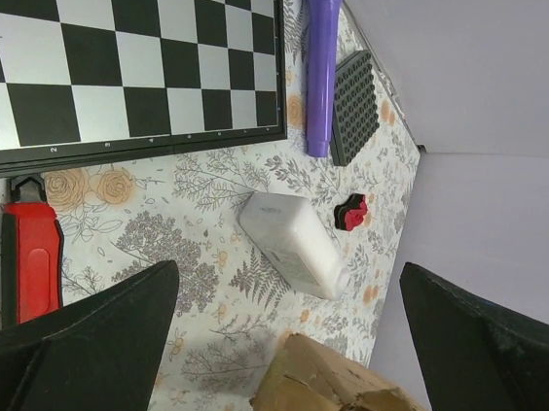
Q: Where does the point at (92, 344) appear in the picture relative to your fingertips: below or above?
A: below
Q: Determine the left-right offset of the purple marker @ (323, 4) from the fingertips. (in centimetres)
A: right by 3.4 centimetres
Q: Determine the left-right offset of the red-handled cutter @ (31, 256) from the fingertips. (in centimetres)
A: left by 16.2 centimetres
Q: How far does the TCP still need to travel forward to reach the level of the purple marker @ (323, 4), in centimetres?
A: about 39.2 centimetres
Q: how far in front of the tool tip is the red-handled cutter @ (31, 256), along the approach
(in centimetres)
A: about 5.3 centimetres
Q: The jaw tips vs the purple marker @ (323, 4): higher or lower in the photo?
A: lower
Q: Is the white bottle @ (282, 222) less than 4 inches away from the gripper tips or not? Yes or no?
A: no
